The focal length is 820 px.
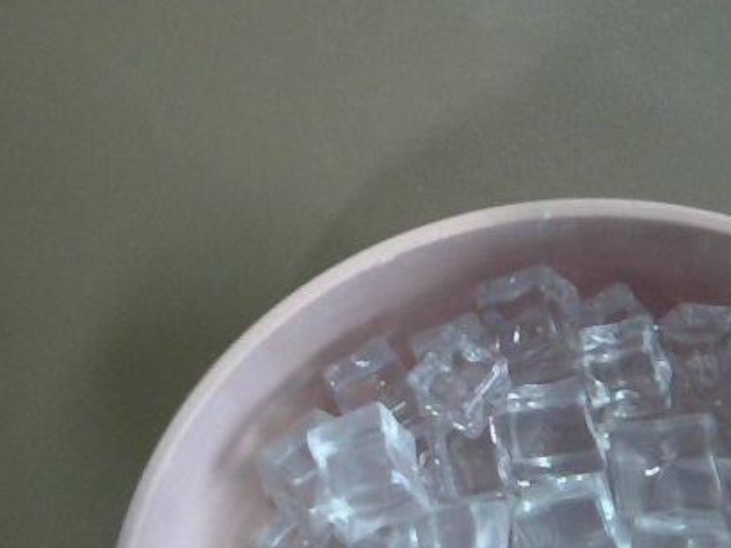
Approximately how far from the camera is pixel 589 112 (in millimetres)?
255

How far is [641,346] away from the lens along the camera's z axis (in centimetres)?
19.8

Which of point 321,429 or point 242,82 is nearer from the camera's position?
point 321,429

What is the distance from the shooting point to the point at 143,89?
0.27 meters

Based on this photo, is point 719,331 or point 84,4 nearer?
point 719,331

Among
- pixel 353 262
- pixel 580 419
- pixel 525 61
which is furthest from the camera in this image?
pixel 525 61

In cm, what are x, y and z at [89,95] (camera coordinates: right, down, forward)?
(-8.9, -5.8, 27.2)

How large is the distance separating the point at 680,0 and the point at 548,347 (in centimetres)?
12.2

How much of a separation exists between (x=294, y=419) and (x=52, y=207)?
0.378 feet

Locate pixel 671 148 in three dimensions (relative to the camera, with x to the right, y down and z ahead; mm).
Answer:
(94, -38, 253)

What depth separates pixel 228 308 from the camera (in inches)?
10.59

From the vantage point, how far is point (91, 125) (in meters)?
0.27

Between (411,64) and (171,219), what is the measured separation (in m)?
0.09

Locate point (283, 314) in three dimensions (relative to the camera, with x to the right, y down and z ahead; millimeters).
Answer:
(-16, 8, 165)

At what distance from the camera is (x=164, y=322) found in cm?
27.1

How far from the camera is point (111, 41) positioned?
27.1 centimetres

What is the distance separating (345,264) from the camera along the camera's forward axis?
0.539 feet

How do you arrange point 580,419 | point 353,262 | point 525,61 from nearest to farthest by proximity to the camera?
point 353,262
point 580,419
point 525,61

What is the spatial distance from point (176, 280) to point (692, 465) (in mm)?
166

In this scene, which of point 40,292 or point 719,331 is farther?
point 40,292

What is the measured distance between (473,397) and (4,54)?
191 millimetres

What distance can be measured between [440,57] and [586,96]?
47mm

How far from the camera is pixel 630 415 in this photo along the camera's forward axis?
7.81 inches
